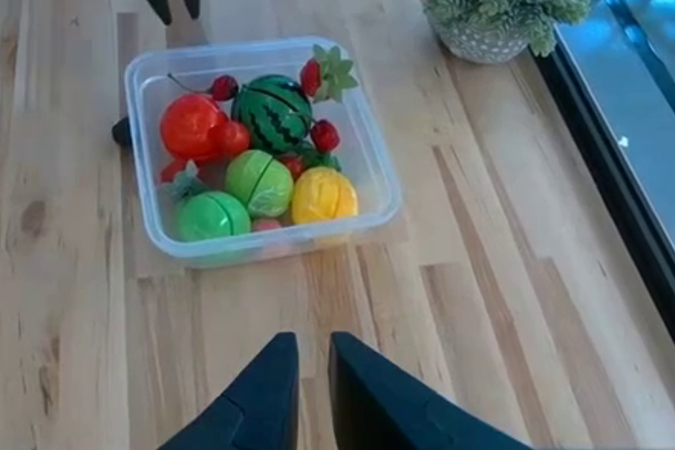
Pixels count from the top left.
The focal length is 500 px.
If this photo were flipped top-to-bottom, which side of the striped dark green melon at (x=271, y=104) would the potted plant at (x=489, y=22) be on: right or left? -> right
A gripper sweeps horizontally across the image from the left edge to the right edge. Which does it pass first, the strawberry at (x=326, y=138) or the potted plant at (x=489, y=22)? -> the strawberry
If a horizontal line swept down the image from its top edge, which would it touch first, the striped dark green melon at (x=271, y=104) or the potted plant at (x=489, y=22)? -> the potted plant
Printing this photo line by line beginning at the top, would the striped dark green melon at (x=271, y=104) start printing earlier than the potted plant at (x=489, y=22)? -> no
